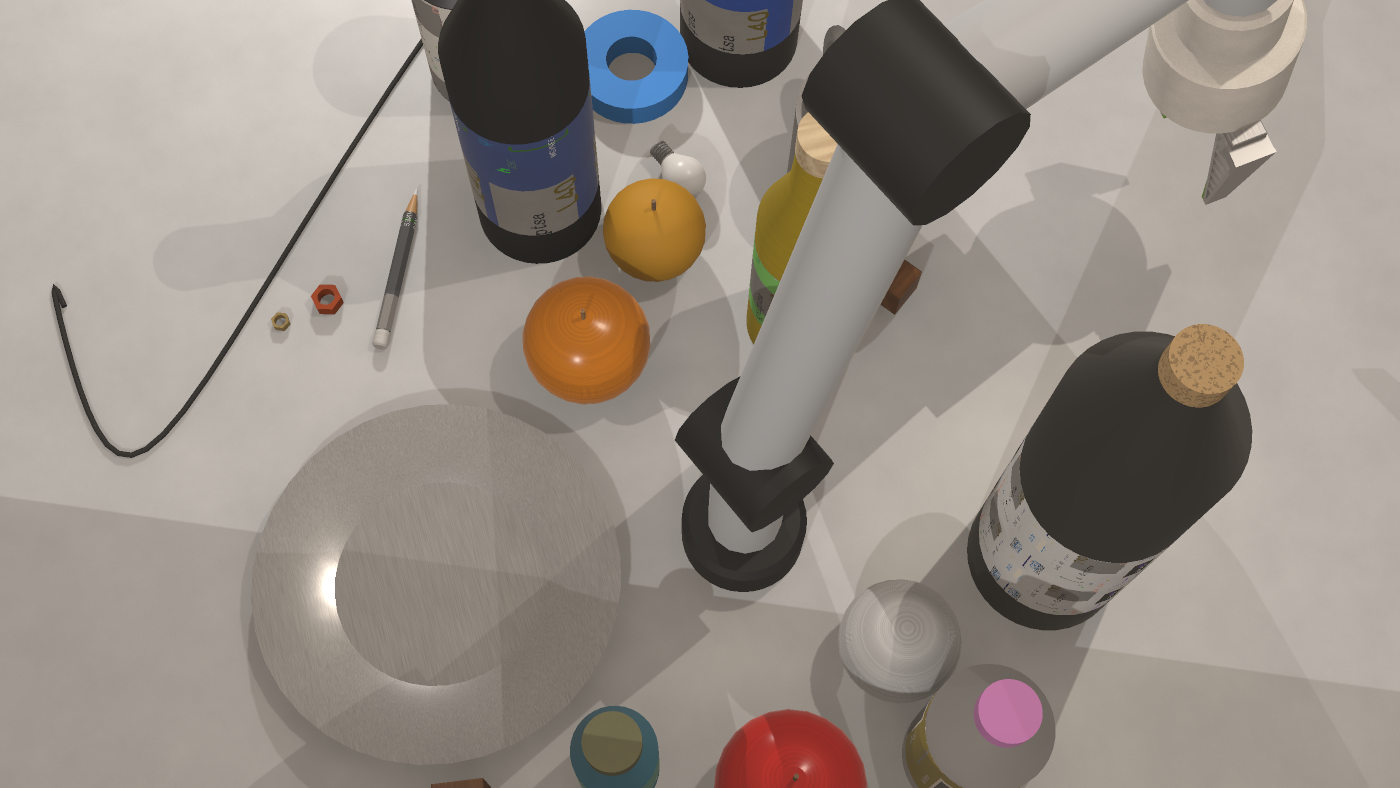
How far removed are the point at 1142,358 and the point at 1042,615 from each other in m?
0.25

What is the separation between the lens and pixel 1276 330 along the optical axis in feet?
3.28

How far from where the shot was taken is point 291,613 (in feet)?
3.02

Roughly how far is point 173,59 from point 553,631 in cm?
45.0

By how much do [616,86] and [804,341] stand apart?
407 mm

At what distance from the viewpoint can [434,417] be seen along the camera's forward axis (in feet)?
3.14

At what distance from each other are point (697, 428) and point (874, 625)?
0.16 m

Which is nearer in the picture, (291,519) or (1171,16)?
(1171,16)

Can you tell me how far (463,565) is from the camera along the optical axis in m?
0.94

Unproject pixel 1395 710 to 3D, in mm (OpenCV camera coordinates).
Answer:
(389, 177, 920)

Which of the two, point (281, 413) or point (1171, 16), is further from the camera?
point (281, 413)

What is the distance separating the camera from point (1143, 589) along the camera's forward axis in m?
0.94

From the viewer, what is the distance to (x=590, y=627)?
91.8 cm

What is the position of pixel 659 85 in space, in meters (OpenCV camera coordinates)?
(-0.025, -0.193, 1.030)

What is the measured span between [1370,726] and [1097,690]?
0.15 m

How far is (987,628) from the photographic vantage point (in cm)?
93.3

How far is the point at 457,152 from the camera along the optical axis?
3.389 ft

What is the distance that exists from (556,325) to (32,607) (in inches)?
13.25

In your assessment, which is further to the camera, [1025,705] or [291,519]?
[291,519]

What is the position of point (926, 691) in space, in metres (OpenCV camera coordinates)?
(0.121, 0.158, 0.876)

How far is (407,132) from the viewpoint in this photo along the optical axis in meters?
1.04
